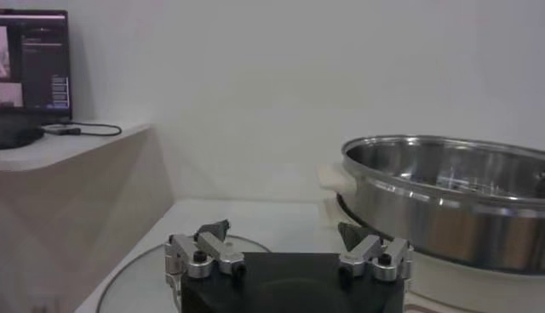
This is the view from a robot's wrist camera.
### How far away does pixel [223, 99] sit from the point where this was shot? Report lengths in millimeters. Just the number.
700

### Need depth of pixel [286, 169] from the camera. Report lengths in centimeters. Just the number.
73.1

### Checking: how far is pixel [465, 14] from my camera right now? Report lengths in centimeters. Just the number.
61.9

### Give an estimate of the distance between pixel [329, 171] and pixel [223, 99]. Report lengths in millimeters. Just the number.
398

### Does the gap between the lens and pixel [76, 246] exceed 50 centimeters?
Yes

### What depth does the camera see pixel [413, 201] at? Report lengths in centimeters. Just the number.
28.5

